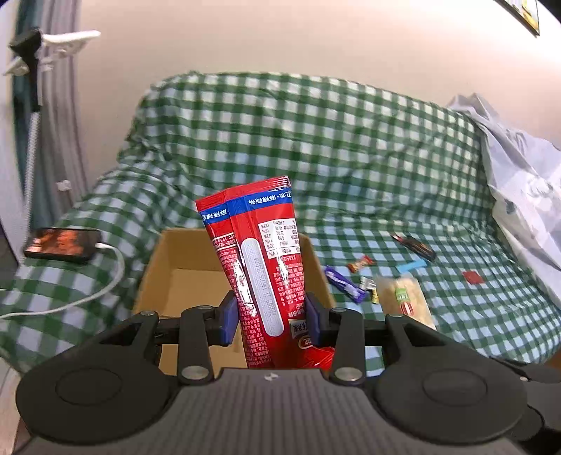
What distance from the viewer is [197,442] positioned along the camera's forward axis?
0.119ft

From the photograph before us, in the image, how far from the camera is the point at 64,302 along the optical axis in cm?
27.5

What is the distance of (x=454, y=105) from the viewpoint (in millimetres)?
801

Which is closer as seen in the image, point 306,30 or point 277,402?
point 277,402

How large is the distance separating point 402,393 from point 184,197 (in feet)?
2.377

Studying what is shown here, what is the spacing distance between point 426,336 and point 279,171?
0.717 metres

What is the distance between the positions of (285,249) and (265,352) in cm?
5.8

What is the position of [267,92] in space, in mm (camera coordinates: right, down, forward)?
(-16, -412, 679)

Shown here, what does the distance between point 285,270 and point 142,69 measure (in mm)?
974

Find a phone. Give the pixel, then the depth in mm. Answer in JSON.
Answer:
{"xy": [61, 243], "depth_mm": 337}

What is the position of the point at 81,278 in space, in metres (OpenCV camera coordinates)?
(-0.297, 0.070, 0.320)

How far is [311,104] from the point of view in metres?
0.697

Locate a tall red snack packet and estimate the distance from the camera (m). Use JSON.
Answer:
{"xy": [261, 266], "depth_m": 0.131}

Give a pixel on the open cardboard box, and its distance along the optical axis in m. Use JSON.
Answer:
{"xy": [182, 277], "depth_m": 0.518}

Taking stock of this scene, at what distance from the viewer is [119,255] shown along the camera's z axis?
0.367 metres

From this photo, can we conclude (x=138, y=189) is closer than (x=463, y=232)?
Yes

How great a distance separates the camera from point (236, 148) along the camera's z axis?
28.64 inches

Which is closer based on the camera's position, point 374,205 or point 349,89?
point 349,89

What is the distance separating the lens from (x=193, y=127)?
69.0cm

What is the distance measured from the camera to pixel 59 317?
0.254 metres
